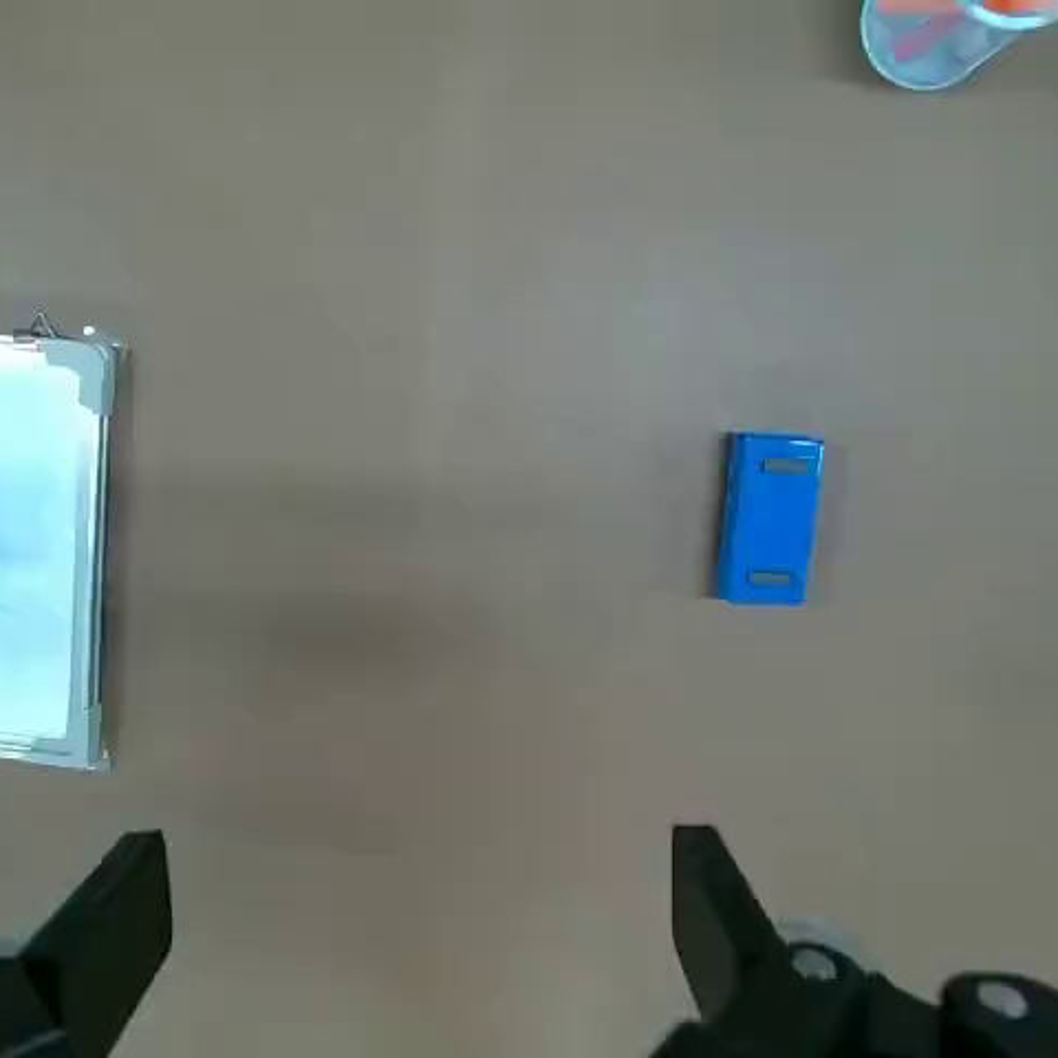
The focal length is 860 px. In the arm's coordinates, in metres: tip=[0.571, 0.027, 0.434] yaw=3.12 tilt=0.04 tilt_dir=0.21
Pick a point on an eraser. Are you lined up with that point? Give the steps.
Eraser: at (770, 519)
Going straight down, the gripper lands at: (491, 534)
Offset right in the image ≈ 0.176 m
Offset up in the image ≈ 0.013 m
Image right, in the arm's axes = (cos(yaw), sin(yaw)) = (cos(3.12), sin(3.12)) = (-1.000, 0.022)
Image up, in the arm's axes = (-sin(yaw), cos(yaw)) = (-0.022, -1.000)
Move = offset right × image right + offset up × image up = 0.176 × (-1.000, 0.022) + 0.013 × (-0.022, -1.000) = (-0.176, -0.009) m
New position = tip + move = (0.571, 0.027) + (-0.176, -0.009) = (0.395, 0.018) m
Length of the move = √((-0.176)² + (-0.009)²) = 0.176 m
Lined up (within 0.02 m)? 0.176 ≥ 0.02, so no
